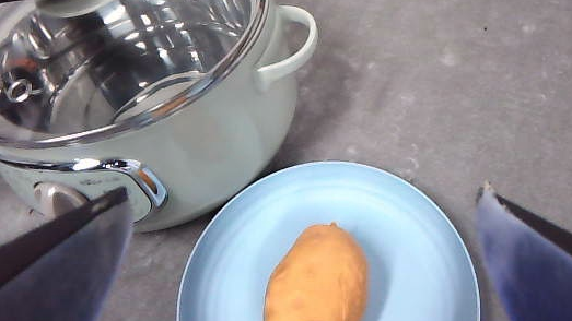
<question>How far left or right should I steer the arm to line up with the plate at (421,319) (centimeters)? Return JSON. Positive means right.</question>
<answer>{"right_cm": 7.7}</answer>
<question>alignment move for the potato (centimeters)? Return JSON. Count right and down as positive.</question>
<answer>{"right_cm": 0.7, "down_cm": 13.6}</answer>
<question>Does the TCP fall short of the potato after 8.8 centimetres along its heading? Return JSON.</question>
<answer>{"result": true}</answer>
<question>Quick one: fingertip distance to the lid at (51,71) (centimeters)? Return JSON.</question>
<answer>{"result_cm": 37.0}</answer>
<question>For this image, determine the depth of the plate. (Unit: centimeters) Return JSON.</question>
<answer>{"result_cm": 32.7}</answer>
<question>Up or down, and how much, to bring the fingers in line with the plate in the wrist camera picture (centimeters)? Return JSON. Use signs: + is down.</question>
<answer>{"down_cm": 17.8}</answer>
